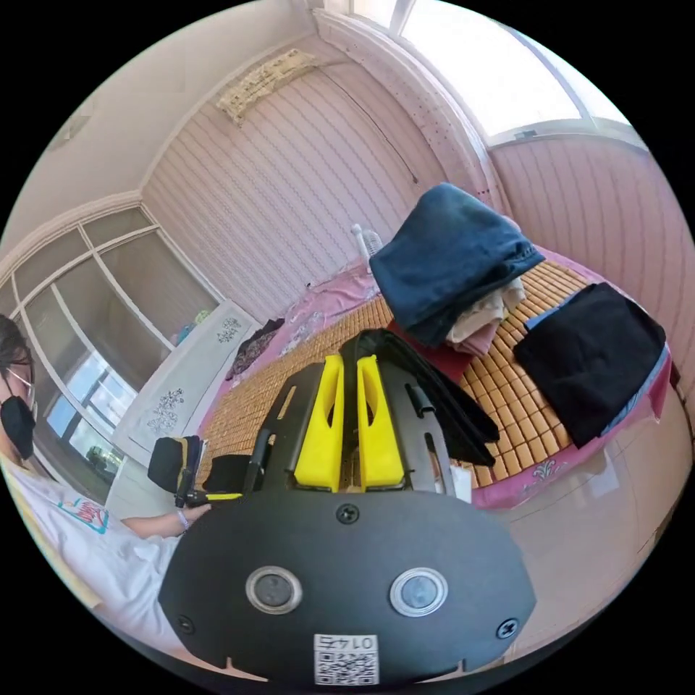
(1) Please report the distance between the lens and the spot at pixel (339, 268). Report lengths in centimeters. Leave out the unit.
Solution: 224
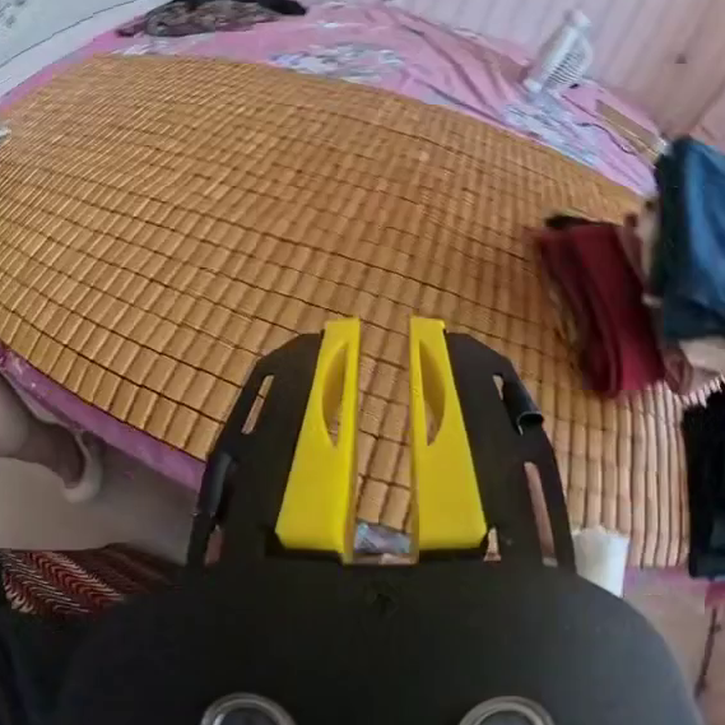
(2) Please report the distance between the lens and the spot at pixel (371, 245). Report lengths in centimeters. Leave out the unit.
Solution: 52
